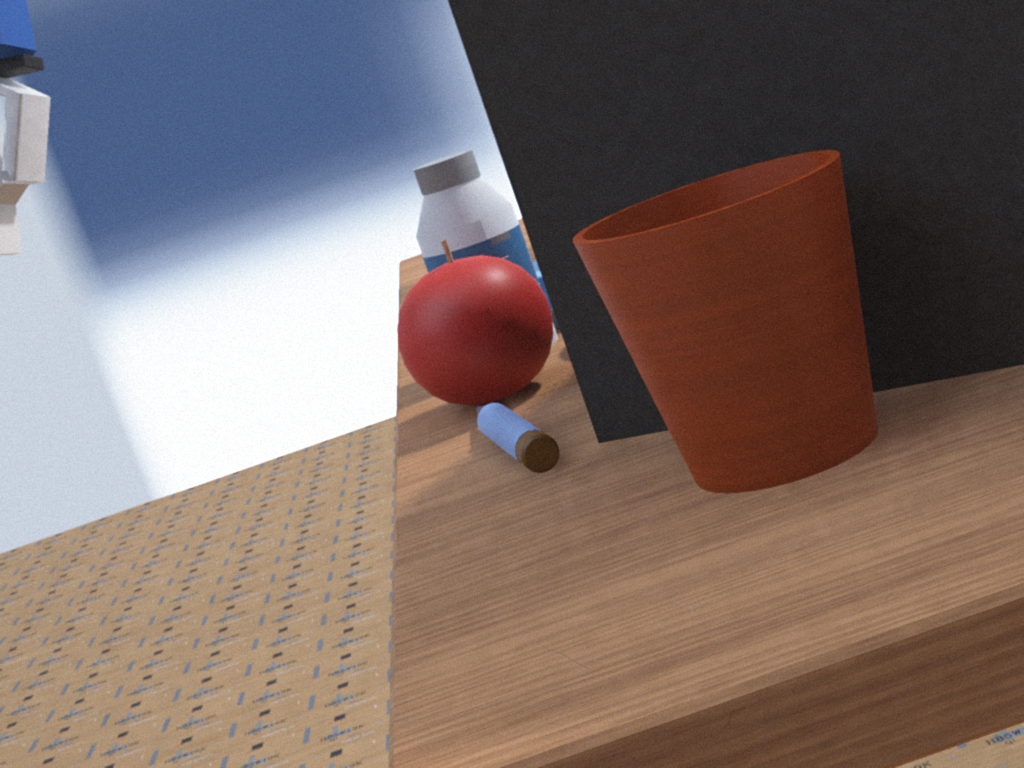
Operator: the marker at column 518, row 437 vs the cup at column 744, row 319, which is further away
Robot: marker
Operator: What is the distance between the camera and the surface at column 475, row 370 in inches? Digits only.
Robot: 26.1
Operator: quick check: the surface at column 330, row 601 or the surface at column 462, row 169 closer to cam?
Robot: surface at column 462, row 169
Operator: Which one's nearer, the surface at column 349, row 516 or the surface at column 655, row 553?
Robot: surface at column 655, row 553
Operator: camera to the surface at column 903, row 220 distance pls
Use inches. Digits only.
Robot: 19.2
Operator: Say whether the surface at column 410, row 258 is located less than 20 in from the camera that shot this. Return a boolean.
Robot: false
